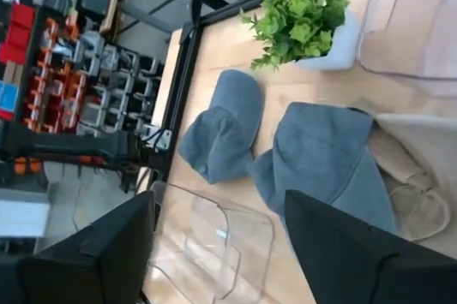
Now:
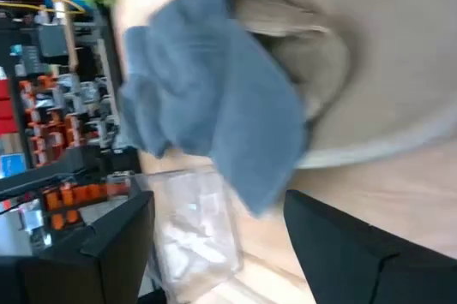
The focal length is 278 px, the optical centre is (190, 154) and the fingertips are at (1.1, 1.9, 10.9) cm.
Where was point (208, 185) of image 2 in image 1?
[255, 228]
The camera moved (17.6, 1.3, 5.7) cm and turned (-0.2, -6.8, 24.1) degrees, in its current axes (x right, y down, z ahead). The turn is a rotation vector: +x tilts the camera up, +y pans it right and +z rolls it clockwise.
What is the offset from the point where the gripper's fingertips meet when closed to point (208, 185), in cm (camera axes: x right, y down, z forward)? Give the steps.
Same point in image 1: (255, 228)
Lens distortion: small
Without the rotation = (255, 228) rotated by (0.2, 6.8, -24.1) degrees = (316, 189)
Disparity in x = 316 - 208 = 108 px
Pixels from centre = 316 - 190 = 126 px
Depth = (focal length · move right - pixels from centre · move ahead) / disparity = (278 · 17.6 - 126 · 5.7) / 108 = (4892.8 - 718.2) / 108 = 4174.6 / 108 = 38.7 cm
Right of the camera = (x - centre x) · depth / focal length = (208 - 190) · 38.7 / 278 = 2.5 cm
Down from the camera = (y - centre y) · depth / focal length = (185 - 154) · 38.7 / 278 = 4.3 cm
From the fingertips = (right, down, depth) - fingertips = (2.5, 4.3, 38.7) - (1.1, 1.9, 10.9) = (1.4, 2.4, 27.8) cm
If I closed now, would that point be between the fingertips? no
